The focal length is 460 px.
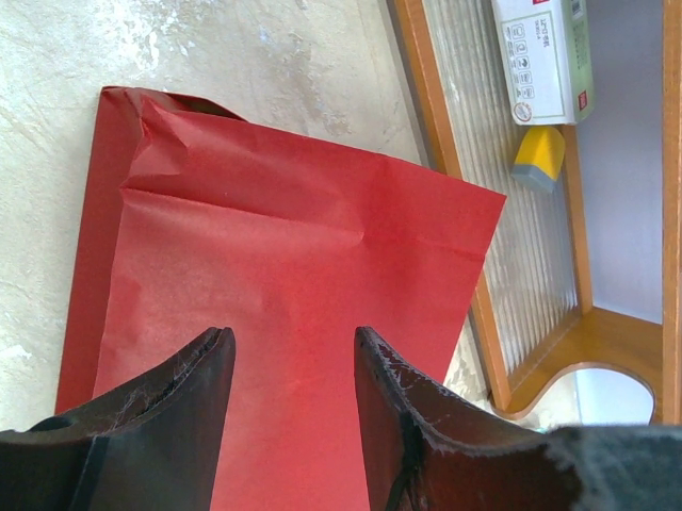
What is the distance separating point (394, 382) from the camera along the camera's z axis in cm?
9.5

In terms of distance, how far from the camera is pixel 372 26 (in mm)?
318

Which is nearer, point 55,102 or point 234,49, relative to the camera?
point 55,102

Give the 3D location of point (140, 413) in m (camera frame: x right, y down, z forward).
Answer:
(-0.034, 0.027, 0.076)

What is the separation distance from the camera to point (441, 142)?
355 millimetres

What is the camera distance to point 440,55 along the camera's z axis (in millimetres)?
355

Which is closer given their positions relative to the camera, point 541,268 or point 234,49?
point 234,49

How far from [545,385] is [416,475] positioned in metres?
0.497

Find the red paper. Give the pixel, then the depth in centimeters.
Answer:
[283, 234], 21.3 centimeters

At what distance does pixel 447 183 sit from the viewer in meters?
0.275

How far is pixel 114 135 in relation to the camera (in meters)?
0.201

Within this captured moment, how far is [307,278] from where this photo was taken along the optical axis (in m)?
0.228

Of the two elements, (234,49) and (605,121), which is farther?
(605,121)

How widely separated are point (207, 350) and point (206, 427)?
0.018 m

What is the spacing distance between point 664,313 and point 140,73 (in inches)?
14.84

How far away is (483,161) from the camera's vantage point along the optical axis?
0.410 meters

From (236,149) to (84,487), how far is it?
0.507 feet

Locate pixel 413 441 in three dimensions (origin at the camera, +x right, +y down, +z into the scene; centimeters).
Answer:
(1.0, 2.7, 6.6)
